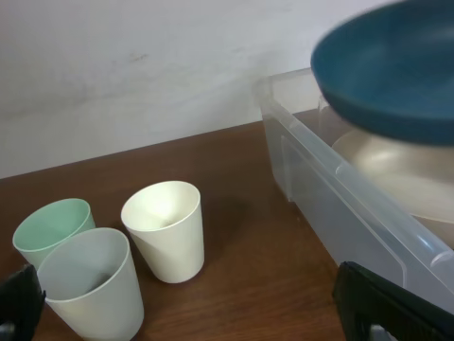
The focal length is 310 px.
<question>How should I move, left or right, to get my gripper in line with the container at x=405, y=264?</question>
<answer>Right, I think.</answer>
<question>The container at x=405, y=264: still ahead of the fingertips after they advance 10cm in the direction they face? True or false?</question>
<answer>False</answer>
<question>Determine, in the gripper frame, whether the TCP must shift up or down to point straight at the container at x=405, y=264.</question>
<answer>Go down.</answer>
